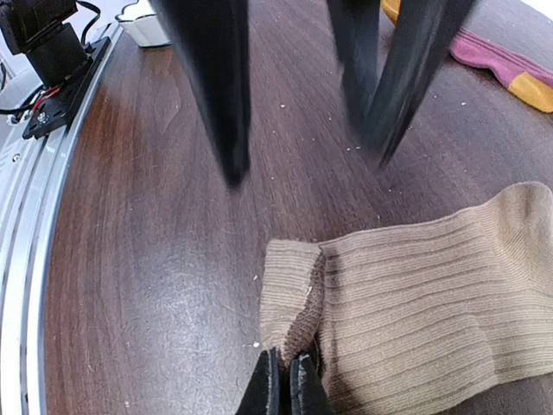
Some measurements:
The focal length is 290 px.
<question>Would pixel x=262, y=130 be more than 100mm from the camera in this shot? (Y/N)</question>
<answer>Y.</answer>
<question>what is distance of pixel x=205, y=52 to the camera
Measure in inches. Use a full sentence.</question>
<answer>Pixel x=205, y=52 is at a depth of 1.9in.</answer>
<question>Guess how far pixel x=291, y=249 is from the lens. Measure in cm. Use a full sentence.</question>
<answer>Pixel x=291, y=249 sits 11.3cm from the camera.</answer>
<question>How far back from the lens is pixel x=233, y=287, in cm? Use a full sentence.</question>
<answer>From where the picture was taken, pixel x=233, y=287 is about 12.1cm away.</answer>
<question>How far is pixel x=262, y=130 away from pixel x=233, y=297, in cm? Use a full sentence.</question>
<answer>A straight line from pixel x=262, y=130 to pixel x=233, y=297 would be 9.9cm long.</answer>
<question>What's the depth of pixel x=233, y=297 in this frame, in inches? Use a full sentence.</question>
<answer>The estimated depth of pixel x=233, y=297 from the camera is 4.6in.</answer>
